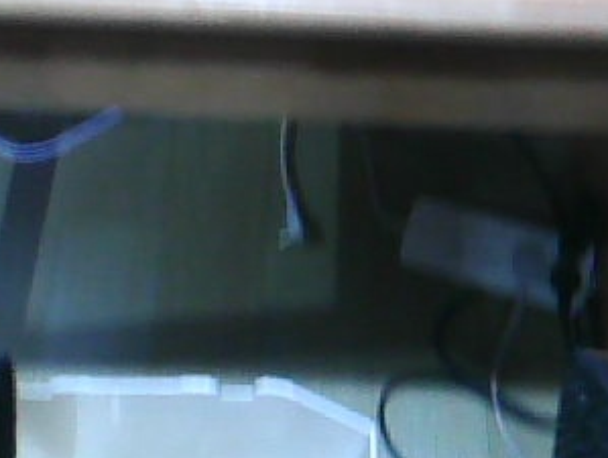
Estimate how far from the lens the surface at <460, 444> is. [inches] Around 44.5 in
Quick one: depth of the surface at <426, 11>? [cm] Around 45.6 cm
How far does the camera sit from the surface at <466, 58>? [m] Around 0.515 m
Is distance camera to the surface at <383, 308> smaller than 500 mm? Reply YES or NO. NO
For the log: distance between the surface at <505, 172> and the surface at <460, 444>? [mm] Around 356 mm
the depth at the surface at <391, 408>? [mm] Around 1148 mm
